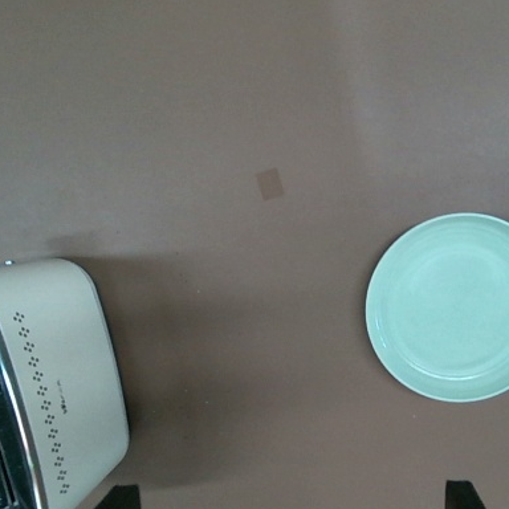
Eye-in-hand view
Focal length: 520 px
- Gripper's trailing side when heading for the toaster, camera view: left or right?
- right
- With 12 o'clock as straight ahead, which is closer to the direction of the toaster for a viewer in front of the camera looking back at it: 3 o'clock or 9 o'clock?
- 3 o'clock
